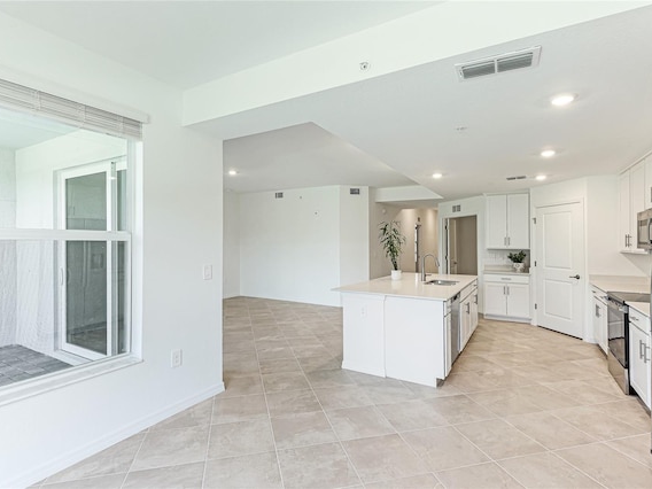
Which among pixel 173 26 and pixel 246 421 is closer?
pixel 173 26

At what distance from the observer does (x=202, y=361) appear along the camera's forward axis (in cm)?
293

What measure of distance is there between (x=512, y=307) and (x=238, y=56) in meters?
5.68

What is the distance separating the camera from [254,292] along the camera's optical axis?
832 centimetres

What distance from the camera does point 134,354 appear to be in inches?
98.5

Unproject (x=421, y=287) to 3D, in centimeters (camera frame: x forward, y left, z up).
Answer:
(384, -106, -48)

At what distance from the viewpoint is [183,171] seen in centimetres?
278

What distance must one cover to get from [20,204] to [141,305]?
3.13 feet

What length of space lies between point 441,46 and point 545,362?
3.72 meters

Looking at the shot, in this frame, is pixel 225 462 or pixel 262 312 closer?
pixel 225 462

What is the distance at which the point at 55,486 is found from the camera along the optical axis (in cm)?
190

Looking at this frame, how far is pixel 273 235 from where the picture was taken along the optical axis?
8.01 m

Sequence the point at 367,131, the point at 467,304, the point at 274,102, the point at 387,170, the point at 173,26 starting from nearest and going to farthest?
the point at 173,26, the point at 274,102, the point at 367,131, the point at 467,304, the point at 387,170

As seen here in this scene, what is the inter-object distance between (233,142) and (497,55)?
10.6 feet

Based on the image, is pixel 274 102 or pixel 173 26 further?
pixel 274 102

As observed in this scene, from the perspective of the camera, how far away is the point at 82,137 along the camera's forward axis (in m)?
2.30

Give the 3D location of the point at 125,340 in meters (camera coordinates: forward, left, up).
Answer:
(2.50, 1.47, -0.70)

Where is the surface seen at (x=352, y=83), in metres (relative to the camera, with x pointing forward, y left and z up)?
(2.02, -0.16, 0.95)

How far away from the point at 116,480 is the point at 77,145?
2.09 metres

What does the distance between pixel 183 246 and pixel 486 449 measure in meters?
2.62

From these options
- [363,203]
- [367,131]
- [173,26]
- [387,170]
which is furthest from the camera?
[363,203]

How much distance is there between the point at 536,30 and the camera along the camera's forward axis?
5.15ft

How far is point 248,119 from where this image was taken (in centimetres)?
262
